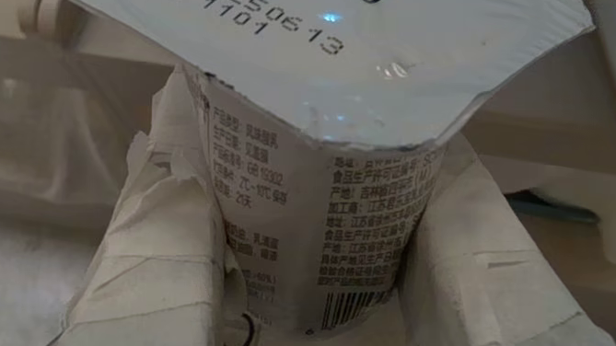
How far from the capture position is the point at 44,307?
4.158 feet

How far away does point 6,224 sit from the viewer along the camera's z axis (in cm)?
132.1

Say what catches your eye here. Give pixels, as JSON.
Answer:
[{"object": "cup", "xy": [323, 74]}]

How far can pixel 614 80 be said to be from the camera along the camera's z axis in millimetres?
396

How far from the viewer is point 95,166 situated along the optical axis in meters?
0.865

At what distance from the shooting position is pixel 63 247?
130.1 cm

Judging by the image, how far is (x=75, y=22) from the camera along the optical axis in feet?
1.384
